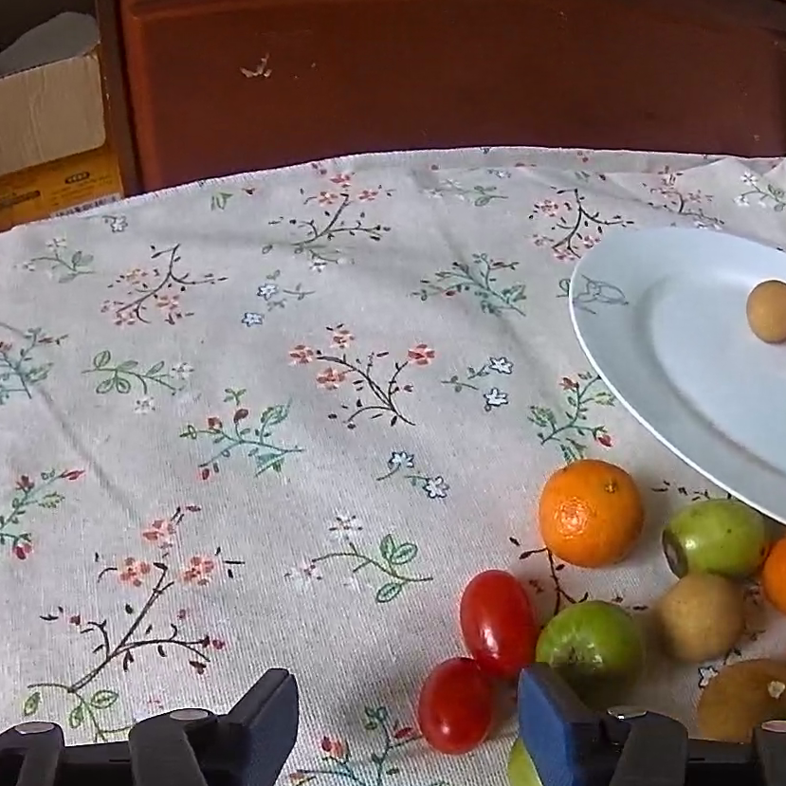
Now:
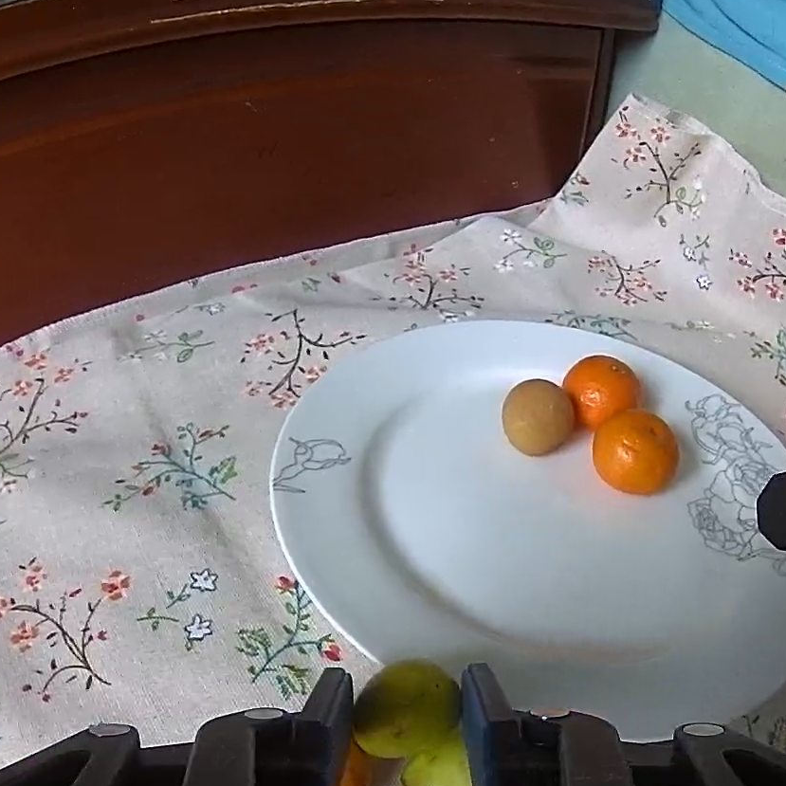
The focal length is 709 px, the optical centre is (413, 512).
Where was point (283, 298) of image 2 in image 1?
[562, 179]
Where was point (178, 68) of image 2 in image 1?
out of view
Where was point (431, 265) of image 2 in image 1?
[681, 187]
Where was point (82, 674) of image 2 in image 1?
[387, 414]
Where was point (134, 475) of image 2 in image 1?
[437, 279]
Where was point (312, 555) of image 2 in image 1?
[605, 357]
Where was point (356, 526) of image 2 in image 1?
[635, 349]
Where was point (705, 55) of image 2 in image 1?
out of view
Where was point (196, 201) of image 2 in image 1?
[502, 82]
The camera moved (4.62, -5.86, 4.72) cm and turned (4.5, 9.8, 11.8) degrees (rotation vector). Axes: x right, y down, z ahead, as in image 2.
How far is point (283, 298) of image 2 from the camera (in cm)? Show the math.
Same point in image 1: (562, 179)
Lens distortion: too large to triangulate
Depth by eye ≈ 32.3 cm
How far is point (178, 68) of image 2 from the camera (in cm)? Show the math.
Same point in image 1: out of view, so can't triangulate
Depth by eye ≈ 24.2 cm
